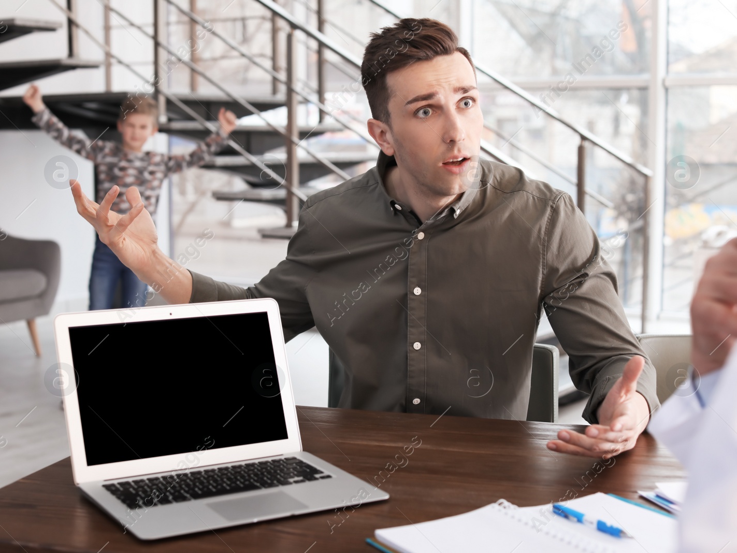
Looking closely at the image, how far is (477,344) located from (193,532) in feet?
2.45

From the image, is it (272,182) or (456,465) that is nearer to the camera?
(456,465)

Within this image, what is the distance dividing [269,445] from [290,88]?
2.67m

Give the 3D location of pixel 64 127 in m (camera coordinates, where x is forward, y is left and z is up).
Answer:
(4.09, 1.62, 0.79)

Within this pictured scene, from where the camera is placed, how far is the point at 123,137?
13.0 ft

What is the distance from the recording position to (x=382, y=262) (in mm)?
1534

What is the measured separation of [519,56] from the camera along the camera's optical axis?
18.2 ft

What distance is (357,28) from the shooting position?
19.9ft

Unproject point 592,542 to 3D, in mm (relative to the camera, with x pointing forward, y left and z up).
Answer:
(785, -230, -272)

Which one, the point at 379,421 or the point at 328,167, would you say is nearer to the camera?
the point at 379,421

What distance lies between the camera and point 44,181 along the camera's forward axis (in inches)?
209

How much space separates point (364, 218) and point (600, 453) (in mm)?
750

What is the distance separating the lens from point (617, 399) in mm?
1076

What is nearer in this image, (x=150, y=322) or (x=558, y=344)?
(x=150, y=322)

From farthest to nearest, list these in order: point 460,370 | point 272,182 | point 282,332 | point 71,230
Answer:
point 71,230 > point 272,182 > point 460,370 > point 282,332

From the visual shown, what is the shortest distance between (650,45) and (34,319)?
166 inches

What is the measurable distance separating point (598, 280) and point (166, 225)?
18.1ft

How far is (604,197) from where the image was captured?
537cm

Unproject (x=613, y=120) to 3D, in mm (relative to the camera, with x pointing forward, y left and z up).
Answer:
(5269, -1688, 1072)

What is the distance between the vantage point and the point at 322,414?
125cm

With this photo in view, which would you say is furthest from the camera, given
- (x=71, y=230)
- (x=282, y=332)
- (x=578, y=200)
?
(x=71, y=230)

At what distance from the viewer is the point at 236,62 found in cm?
628

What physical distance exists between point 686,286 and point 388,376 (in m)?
4.29
